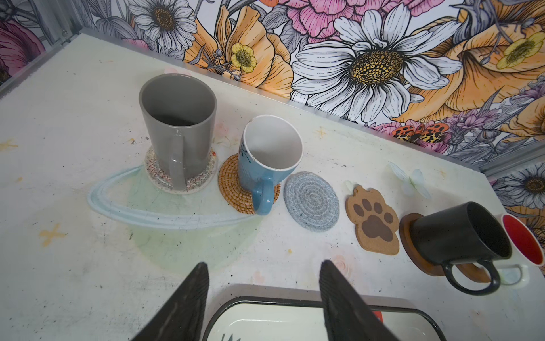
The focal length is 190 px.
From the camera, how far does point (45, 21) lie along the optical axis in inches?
14.43

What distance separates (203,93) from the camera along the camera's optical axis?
0.800 feet

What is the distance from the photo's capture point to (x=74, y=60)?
34.0cm

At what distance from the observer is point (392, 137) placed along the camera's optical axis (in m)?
0.555

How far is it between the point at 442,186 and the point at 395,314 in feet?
1.245

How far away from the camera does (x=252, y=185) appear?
0.897 feet

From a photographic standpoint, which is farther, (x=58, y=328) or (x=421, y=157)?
(x=421, y=157)

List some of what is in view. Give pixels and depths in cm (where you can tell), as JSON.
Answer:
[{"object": "coasters", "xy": [310, 201], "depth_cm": 34.6}, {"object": "grey mug", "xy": [177, 123]}]

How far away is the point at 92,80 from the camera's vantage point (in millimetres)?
332

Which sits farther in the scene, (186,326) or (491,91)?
(491,91)

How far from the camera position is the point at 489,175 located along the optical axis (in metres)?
0.633

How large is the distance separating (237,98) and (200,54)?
0.131 meters

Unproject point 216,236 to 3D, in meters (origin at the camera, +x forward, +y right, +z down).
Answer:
(0.273, -0.071, 0.096)

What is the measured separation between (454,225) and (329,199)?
19.5 centimetres

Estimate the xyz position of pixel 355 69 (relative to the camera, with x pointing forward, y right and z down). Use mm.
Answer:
(425, 200, -197)

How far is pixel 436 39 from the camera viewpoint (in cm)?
36.5

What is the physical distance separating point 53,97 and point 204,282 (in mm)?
400

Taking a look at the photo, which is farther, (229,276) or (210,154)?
(210,154)
